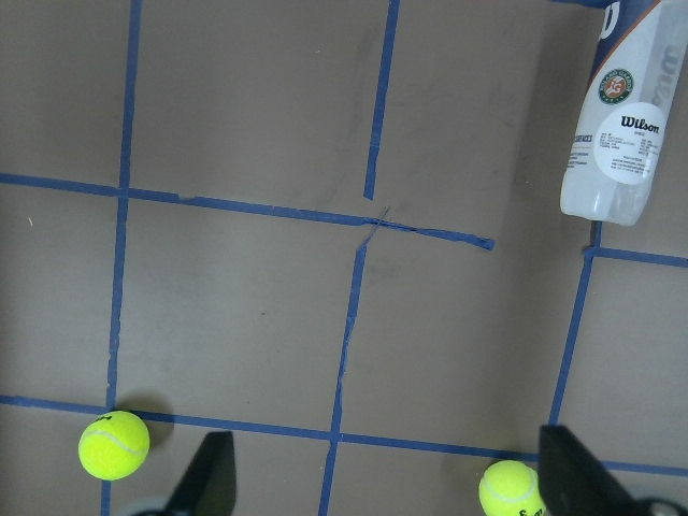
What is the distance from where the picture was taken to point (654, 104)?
43.2 cm

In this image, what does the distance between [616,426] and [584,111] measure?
34.0 cm

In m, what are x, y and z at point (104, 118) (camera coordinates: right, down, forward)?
(-0.235, -0.138, 0.486)

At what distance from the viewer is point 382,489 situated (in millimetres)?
551

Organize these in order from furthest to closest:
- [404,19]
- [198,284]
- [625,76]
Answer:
[198,284] → [404,19] → [625,76]

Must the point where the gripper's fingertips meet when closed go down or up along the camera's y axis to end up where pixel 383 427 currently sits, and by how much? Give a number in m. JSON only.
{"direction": "down", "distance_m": 0.123}

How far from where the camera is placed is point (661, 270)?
52.1cm

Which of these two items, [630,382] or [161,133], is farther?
[630,382]

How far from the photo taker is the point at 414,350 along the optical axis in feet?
1.731

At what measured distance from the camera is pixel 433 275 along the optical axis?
51.6 cm

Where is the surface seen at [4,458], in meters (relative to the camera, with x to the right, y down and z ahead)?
(-0.368, 0.215, 0.536)

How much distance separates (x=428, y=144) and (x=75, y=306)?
0.396 metres

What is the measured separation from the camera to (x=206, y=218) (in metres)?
0.502

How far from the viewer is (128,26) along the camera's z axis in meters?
0.473

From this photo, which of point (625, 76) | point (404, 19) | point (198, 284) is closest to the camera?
point (625, 76)

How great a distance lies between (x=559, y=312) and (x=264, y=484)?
368 mm

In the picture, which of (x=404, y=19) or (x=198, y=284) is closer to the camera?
(x=404, y=19)

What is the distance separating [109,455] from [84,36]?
15.90 inches

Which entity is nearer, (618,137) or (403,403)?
(618,137)

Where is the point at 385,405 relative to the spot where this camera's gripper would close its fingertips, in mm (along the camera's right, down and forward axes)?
(31, 99, 376)

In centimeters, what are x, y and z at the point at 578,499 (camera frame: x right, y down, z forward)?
(5.6, 5.8, 12.0)

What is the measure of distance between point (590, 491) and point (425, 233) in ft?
1.327

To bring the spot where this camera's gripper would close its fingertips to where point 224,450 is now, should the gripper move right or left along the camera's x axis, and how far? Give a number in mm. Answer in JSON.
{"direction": "left", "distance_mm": 45}

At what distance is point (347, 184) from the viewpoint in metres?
0.500

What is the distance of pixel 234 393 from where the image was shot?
531 millimetres

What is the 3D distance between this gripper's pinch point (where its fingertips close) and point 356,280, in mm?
356

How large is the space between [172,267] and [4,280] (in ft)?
0.564
